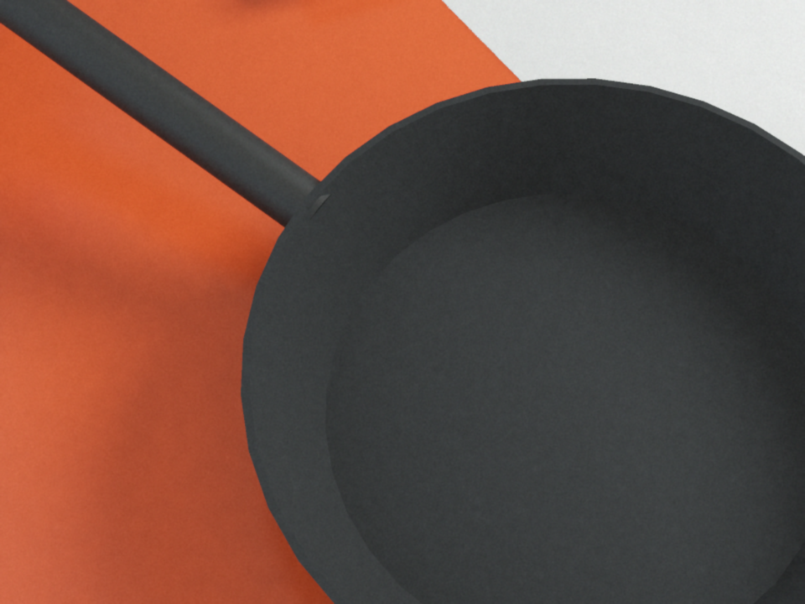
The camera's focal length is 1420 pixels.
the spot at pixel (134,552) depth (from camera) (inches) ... 20.0
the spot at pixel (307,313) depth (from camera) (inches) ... 20.6
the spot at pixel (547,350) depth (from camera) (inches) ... 21.2
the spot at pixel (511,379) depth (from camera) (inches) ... 21.0
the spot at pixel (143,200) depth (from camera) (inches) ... 22.6
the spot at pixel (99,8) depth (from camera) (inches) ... 24.3
